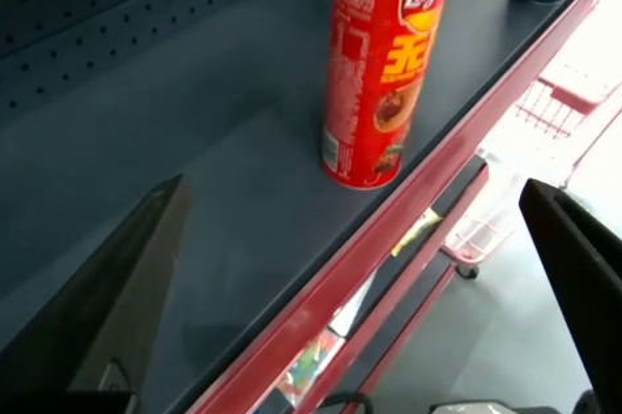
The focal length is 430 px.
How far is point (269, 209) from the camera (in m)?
0.333
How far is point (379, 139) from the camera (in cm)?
31.0
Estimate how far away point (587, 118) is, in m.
0.761
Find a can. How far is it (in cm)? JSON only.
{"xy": [388, 0], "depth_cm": 23.4}
